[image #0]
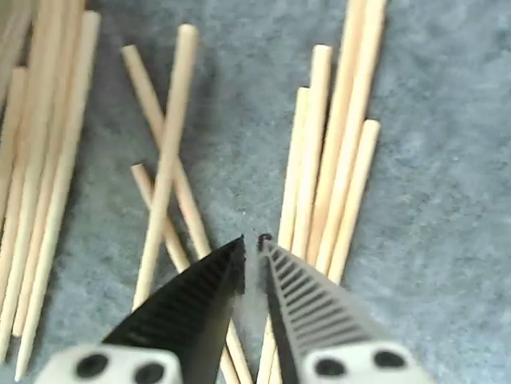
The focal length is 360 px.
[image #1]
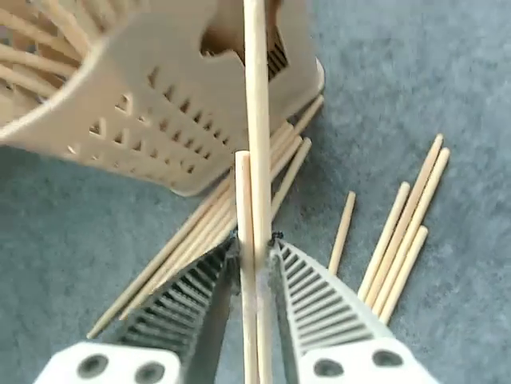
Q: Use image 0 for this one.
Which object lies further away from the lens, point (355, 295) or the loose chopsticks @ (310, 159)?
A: point (355, 295)
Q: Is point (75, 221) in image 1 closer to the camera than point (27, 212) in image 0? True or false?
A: false
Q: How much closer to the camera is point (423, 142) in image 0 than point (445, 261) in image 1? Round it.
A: 10 centimeters
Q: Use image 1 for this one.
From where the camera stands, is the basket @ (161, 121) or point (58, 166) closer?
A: the basket @ (161, 121)
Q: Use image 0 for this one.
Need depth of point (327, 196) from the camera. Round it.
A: approximately 14 centimeters
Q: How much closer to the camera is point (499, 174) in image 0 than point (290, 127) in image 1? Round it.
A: 13 centimeters
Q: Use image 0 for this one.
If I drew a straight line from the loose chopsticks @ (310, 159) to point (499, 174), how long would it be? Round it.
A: approximately 7 centimeters
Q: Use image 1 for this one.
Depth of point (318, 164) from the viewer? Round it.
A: approximately 26 centimeters
